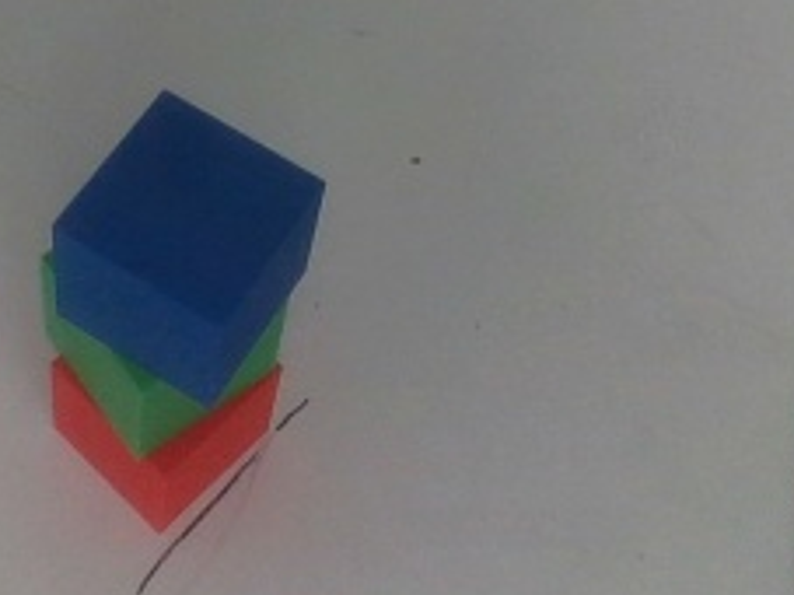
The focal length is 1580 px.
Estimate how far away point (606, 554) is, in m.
0.510
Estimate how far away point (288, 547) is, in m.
0.505
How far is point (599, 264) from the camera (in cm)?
57.3
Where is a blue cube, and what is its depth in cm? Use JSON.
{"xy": [183, 229], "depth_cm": 39.4}
